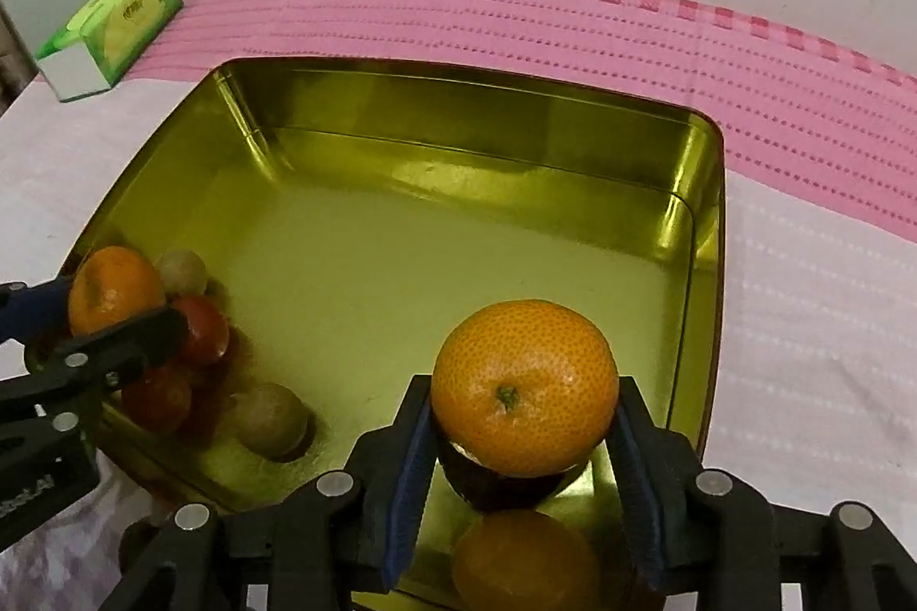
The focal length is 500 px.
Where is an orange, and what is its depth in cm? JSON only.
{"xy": [525, 375], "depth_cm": 9.8}
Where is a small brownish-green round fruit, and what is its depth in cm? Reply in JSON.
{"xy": [272, 422], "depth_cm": 13.7}
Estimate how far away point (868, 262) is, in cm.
18.6
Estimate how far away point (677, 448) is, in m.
0.089
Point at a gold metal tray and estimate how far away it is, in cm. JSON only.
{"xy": [356, 206], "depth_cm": 20.9}
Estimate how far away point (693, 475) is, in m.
0.081
